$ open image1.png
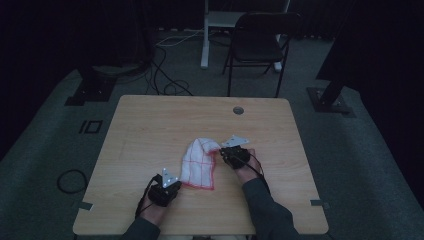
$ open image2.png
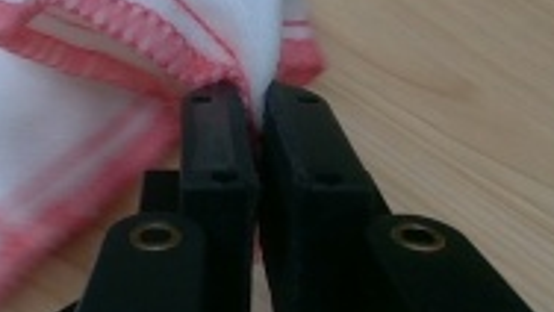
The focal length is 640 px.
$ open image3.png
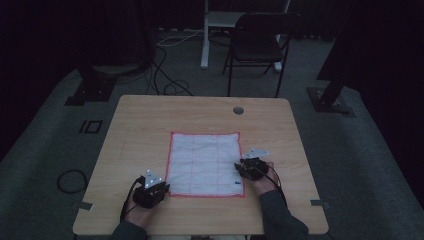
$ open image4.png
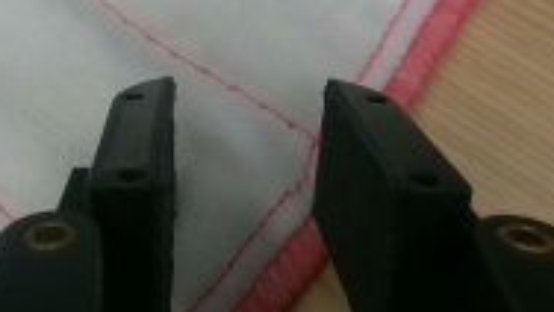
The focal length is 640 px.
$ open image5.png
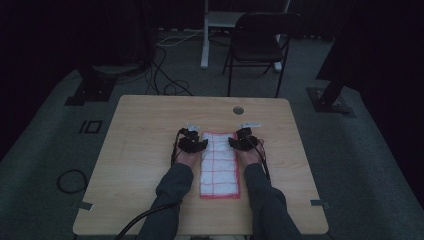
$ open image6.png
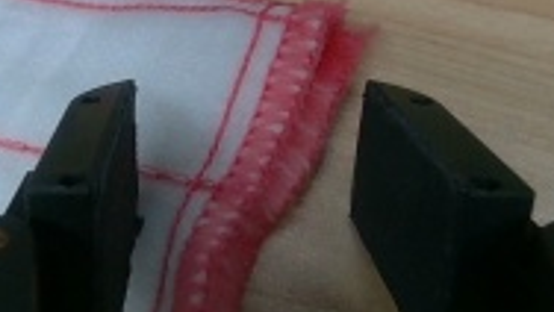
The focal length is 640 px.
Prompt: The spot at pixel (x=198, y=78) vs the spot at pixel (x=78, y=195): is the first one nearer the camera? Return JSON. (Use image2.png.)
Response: {"result": true}

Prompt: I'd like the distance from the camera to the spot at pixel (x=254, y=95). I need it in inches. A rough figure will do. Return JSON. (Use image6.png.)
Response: {"result_in": 5}

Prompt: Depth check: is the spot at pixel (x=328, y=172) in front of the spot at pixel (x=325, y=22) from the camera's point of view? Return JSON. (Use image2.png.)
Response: {"result": true}

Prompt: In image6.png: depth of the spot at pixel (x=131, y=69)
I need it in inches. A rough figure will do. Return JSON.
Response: {"result_in": 4}

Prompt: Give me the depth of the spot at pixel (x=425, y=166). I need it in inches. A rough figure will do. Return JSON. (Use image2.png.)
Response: {"result_in": 7}

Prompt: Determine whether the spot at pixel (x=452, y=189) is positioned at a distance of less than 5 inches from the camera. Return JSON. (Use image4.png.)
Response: {"result": true}

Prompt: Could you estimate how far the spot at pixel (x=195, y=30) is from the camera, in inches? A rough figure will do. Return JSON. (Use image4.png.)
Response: {"result_in": 4}

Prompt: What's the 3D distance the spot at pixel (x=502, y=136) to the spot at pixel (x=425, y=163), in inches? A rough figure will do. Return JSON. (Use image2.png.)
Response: {"result_in": 1}

